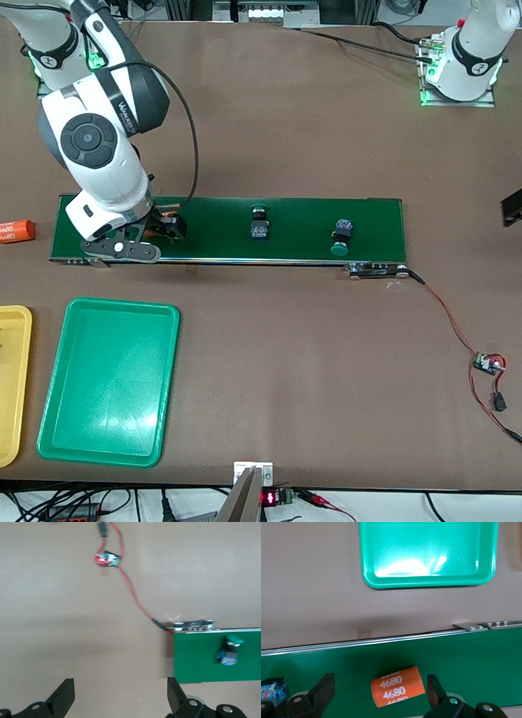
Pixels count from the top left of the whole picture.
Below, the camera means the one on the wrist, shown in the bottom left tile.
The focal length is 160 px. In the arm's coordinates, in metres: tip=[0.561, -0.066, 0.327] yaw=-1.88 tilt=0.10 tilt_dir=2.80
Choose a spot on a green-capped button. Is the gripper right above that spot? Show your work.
Green-capped button: pixel (229, 650)
Going straight down, the gripper lands at: (128, 621)
Gap right in the image ~ 0.279 m
Gap up in the image ~ -0.071 m
Image right, in the arm's axes = (cos(yaw), sin(yaw)) = (cos(-1.88), sin(-1.88)) = (-0.304, -0.953)
Image up, in the arm's axes = (-sin(yaw), cos(yaw)) = (0.953, -0.304)
Move = gap right * image right + gap up * image up = 0.279 * (-0.304, -0.953) + (-0.071) * (0.953, -0.304) = (-0.152, -0.244) m
Target = tip + move = (0.561, -0.066) + (-0.152, -0.244) = (0.409, -0.310) m
Length of the move = sqrt((-0.152)**2 + (-0.244)**2) = 0.287 m
Lined up (within 0.02 m)? 0.287 >= 0.02, so no
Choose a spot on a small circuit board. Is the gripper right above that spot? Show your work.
Small circuit board: pixel (107, 559)
Going straight down, the gripper lands at: (128, 621)
Gap right in the image ~ -0.056 m
Gap up in the image ~ 0.183 m
Image right, in the arm's axes = (cos(yaw), sin(yaw)) = (cos(-1.88), sin(-1.88)) = (-0.304, -0.953)
Image up, in the arm's axes = (-sin(yaw), cos(yaw)) = (0.953, -0.304)
Move = gap right * image right + gap up * image up = -0.056 * (-0.304, -0.953) + 0.183 * (0.953, -0.304) = (0.191, -0.002) m
Target = tip + move = (0.561, -0.066) + (0.191, -0.002) = (0.752, -0.068) m
Length of the move = sqrt(0.191**2 + (-0.002)**2) = 0.191 m
Lined up (within 0.02 m)? 0.191 >= 0.02, so no
